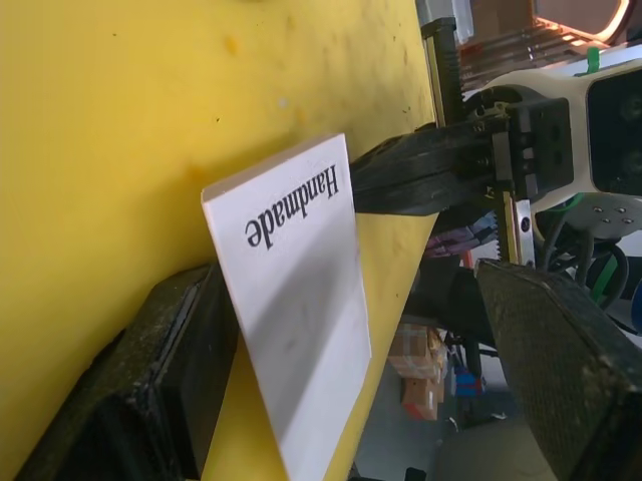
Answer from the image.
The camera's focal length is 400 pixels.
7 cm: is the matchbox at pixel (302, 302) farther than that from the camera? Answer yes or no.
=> yes
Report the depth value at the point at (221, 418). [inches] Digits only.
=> 3.4
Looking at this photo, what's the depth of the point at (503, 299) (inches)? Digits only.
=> 3.5
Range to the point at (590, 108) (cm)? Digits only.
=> 14.7
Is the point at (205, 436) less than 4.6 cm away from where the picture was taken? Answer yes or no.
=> no
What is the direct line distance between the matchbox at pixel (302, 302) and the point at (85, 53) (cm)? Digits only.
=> 6.6
